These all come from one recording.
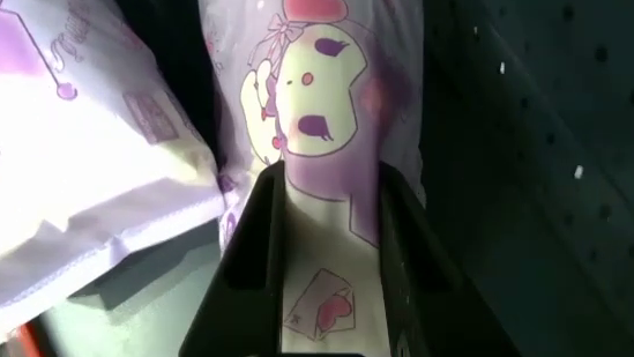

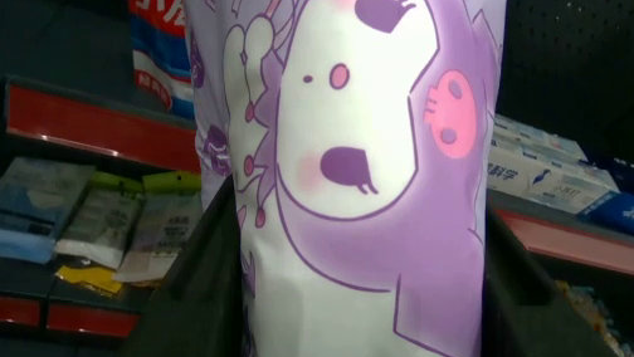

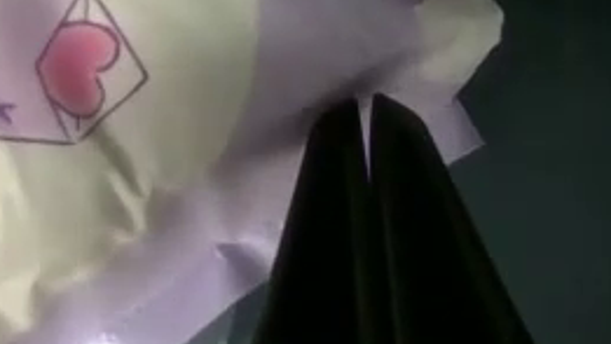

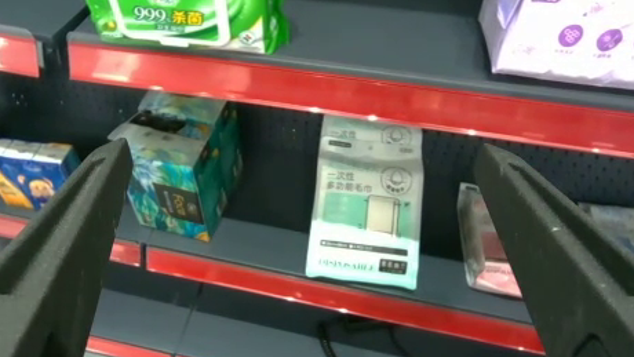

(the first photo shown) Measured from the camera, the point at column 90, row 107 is 0.119 m away.
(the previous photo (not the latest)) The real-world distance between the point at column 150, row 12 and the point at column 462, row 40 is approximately 0.056 m.
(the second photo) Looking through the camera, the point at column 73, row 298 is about 0.627 m away.
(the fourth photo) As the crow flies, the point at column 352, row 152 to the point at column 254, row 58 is 0.344 m.
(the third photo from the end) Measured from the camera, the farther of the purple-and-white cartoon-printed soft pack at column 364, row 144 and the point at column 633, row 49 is the point at column 633, row 49.
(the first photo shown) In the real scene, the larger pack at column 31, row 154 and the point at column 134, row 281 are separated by 0.101 m, point to point.
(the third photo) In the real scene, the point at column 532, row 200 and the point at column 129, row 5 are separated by 0.150 m, point to point.
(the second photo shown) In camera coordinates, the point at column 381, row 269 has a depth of 0.079 m.
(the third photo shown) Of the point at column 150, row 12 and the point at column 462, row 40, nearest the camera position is the point at column 150, row 12.
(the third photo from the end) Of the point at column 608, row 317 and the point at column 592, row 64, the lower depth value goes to the point at column 592, row 64.
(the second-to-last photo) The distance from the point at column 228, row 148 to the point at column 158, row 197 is 0.013 m.
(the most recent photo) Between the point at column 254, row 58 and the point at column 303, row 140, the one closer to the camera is the point at column 254, row 58.
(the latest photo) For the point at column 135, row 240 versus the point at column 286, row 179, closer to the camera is the point at column 135, row 240.
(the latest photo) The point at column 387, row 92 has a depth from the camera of 0.436 m.
